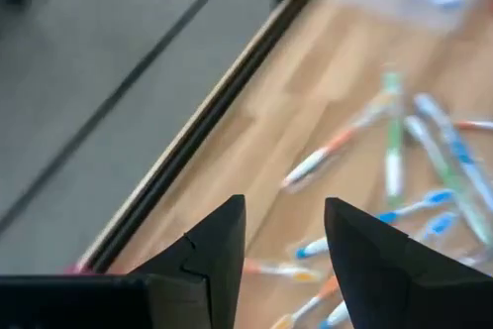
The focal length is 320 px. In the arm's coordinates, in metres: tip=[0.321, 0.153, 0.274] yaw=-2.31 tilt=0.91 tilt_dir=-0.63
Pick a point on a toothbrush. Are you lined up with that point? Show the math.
Toothbrush: at (428, 106)
Where the gripper would land if lowered vertically: (305, 304)
Offset right in the image ≈ 0.172 m
Offset up in the image ≈ 0.219 m
Image right, in the arm's axes = (cos(yaw), sin(yaw)) = (cos(-2.31), sin(-2.31)) = (-0.674, -0.739)
Image up, in the arm's axes = (-sin(yaw), cos(yaw)) = (0.739, -0.674)
Move = offset right × image right + offset up × image up = 0.172 × (-0.674, -0.739) + 0.219 × (0.739, -0.674) = (0.046, -0.275) m
Target = tip + move = (0.321, 0.153) + (0.046, -0.275) = (0.367, -0.122) m
Length of the move = √(0.046² + (-0.275)²) = 0.279 m
Lined up (within 0.02 m)? 0.279 ≥ 0.02, so no
